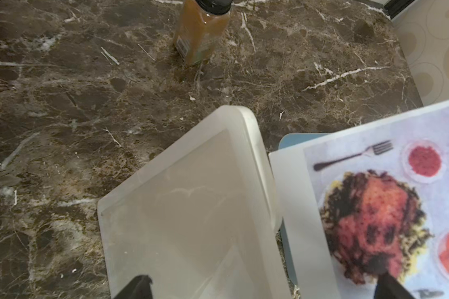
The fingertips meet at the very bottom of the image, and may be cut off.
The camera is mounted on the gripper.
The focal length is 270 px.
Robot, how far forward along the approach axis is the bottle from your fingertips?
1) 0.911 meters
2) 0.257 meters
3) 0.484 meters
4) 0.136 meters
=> 2)
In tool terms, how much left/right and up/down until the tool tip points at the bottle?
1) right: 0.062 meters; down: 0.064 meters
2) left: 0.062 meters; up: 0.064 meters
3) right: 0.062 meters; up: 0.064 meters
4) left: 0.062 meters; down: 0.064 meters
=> 2)
